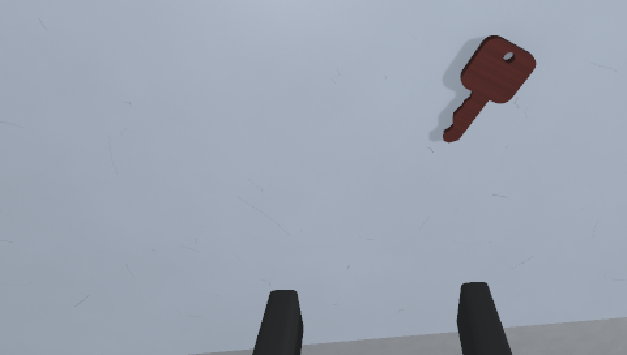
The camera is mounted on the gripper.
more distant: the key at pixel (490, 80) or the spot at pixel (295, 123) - The spot at pixel (295, 123).
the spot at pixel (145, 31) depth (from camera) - 6.0 inches.
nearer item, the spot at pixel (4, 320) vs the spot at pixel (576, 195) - The spot at pixel (576, 195).
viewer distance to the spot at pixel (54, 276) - 9.5 inches.
